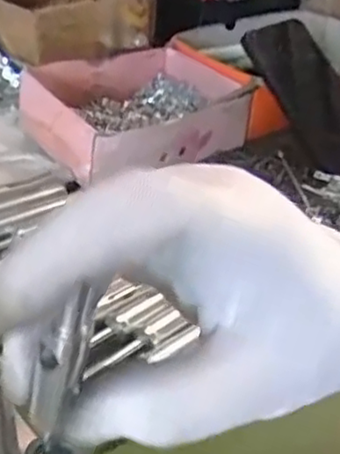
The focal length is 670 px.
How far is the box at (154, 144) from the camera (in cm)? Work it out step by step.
Edge pixels: (25, 131), (260, 83)
Actual span ≈ 21.9 cm
Apparent span = √((260 - 25)² + (131 - 83)²) = 240 px
Distance = focal length · actual span / apparent span = 670 · 21.9 / 240 = 61.1 cm
